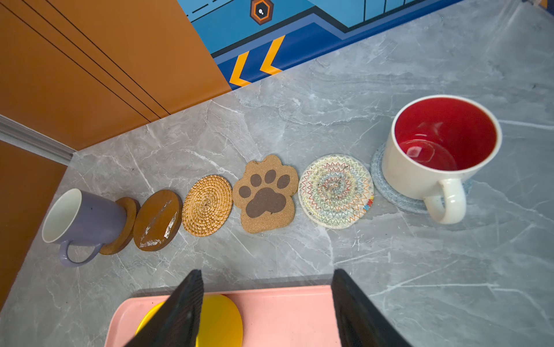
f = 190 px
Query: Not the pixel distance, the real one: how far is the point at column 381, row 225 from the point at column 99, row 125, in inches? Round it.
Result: The straight-line distance between the point at column 381, row 225 and the point at column 99, row 125 is 30 inches.
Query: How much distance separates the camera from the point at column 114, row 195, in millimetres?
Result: The distance from the camera to the point at column 114, row 195 is 464 millimetres.
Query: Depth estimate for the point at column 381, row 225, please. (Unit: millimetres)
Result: The distance from the camera to the point at column 381, row 225 is 249 millimetres.
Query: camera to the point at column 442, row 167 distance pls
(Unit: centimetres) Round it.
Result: The range from the camera to the point at column 442, row 167 is 24 centimetres.
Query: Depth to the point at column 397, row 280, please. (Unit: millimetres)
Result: In this image, the depth of the point at column 397, row 280 is roughly 221 millimetres.
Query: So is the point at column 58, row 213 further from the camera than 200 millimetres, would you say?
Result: yes
